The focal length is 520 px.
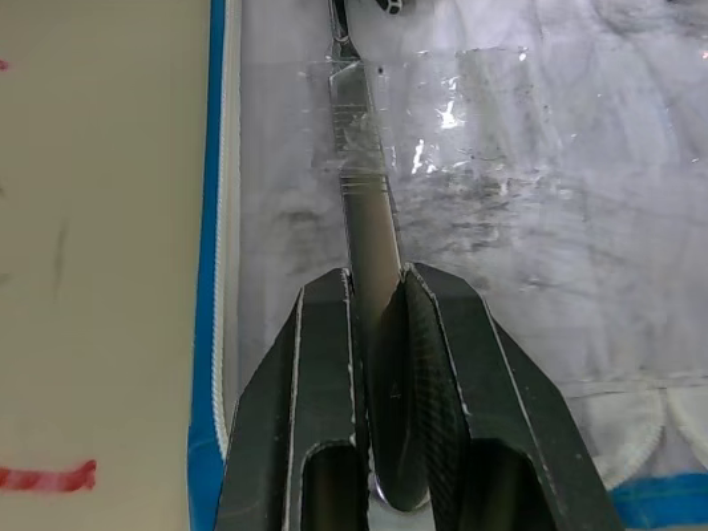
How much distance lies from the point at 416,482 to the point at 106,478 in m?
0.059

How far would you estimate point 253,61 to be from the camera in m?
0.124

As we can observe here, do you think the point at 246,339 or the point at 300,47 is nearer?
the point at 246,339

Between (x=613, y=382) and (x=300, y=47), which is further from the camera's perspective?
(x=300, y=47)

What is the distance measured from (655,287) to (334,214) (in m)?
0.069

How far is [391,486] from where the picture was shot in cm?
8.2

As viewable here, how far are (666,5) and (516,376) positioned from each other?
0.124 metres

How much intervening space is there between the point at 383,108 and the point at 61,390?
0.092m

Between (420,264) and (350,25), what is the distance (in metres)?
0.066

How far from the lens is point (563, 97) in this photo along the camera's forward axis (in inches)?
4.91

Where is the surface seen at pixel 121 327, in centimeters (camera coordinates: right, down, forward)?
(-4.8, 1.3, 10.4)

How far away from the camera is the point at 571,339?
0.106 m

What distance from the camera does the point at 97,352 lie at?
4.04 inches

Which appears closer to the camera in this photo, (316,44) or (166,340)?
(166,340)

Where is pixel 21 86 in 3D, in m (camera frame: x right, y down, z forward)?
(-0.086, -0.046, 0.128)

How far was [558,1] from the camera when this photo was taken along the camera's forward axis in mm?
134

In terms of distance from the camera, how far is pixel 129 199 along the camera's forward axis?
4.40 inches

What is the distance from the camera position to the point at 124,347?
4.05 inches

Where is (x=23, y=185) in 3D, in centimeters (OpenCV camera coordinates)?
(-8.0, -1.9, 11.9)

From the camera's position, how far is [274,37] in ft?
0.419
